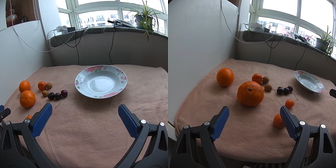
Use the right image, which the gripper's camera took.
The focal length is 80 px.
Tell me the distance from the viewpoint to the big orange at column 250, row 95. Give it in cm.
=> 18.9cm
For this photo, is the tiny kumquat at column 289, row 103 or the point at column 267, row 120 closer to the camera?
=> the point at column 267, row 120
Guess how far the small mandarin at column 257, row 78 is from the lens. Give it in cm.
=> 28.6cm
